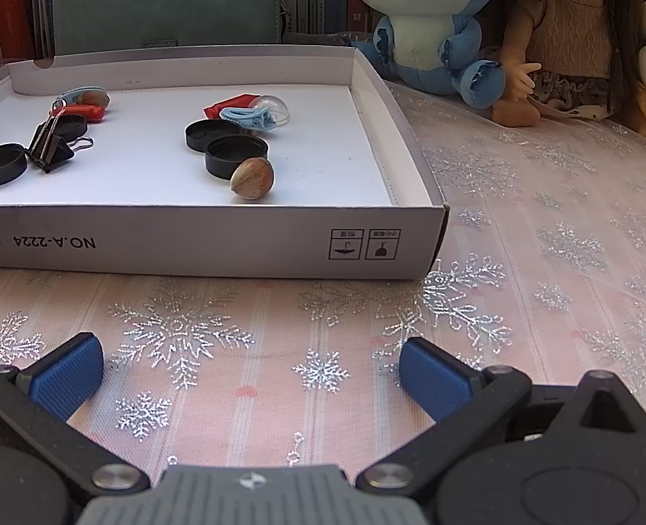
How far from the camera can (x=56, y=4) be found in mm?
331

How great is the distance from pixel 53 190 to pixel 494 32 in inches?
14.22

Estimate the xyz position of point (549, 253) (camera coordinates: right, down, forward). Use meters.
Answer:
(0.113, -0.003, 0.214)

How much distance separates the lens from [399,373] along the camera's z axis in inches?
5.98

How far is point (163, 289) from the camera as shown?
174 millimetres

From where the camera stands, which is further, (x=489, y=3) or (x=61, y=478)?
(x=489, y=3)

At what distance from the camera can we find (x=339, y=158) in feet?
0.852

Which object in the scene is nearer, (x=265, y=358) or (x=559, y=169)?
(x=265, y=358)

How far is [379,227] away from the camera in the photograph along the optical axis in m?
0.169

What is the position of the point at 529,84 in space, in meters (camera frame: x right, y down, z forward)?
(0.155, -0.125, 0.301)

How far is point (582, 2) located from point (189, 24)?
0.348 m

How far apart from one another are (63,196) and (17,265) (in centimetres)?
5.9

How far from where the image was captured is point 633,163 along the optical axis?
30.5 centimetres

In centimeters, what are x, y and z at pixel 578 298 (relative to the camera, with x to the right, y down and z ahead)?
(11.8, 1.8, 19.1)

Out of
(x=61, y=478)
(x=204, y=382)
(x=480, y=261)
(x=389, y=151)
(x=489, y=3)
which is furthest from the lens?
(x=489, y=3)

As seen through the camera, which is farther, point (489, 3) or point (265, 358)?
point (489, 3)

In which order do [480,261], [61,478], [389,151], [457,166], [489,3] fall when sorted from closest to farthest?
1. [61,478]
2. [480,261]
3. [389,151]
4. [457,166]
5. [489,3]

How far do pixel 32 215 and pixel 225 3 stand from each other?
286 millimetres

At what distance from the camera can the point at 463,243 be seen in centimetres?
21.4

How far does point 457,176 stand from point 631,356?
14.2cm

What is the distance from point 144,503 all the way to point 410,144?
197mm

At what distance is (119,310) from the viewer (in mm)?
163

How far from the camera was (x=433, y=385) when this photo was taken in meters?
0.120
